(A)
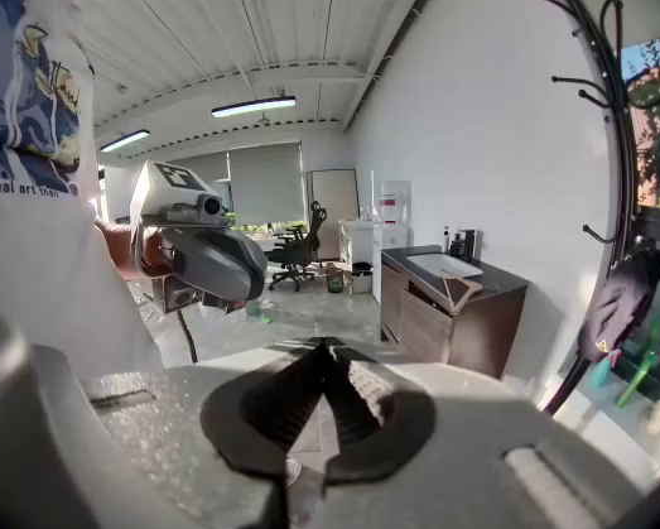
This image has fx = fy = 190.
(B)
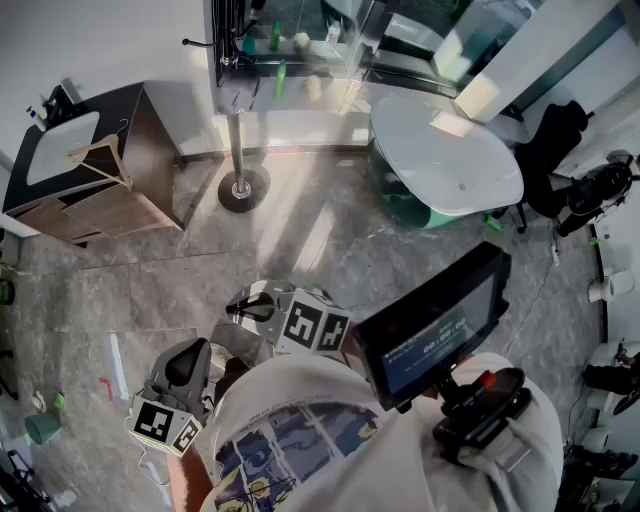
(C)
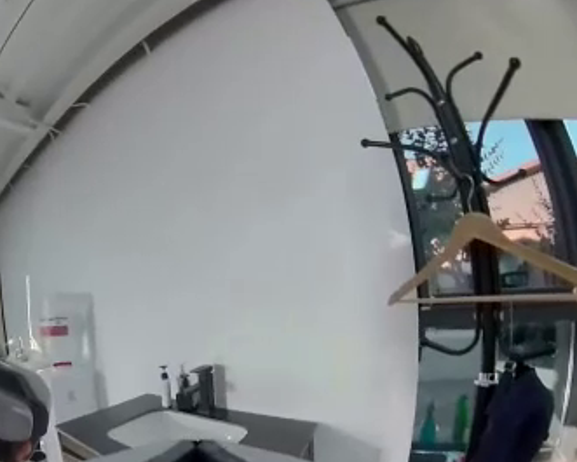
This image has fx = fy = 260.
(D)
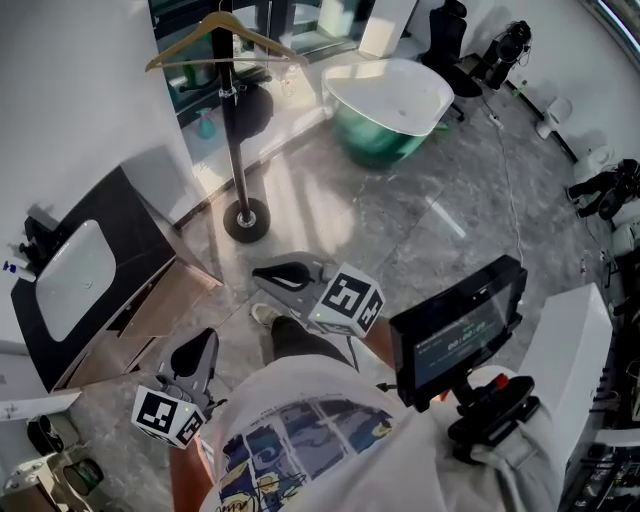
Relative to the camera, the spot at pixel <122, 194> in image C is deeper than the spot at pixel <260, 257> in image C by 0.30 m.
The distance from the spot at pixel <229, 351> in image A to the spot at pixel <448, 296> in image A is 1.64 m.
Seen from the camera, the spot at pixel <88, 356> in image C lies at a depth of 1.04 m.
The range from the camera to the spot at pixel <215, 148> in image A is 3.06 m.
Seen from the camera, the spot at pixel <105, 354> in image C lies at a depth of 1.03 m.
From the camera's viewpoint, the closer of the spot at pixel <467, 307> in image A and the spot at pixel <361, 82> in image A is the spot at pixel <467, 307> in image A.
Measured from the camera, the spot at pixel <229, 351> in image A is 1.45 m away.
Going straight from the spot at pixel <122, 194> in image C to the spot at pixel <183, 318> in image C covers 0.76 m.
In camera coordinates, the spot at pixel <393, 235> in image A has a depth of 1.80 m.
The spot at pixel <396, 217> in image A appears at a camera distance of 1.75 m.
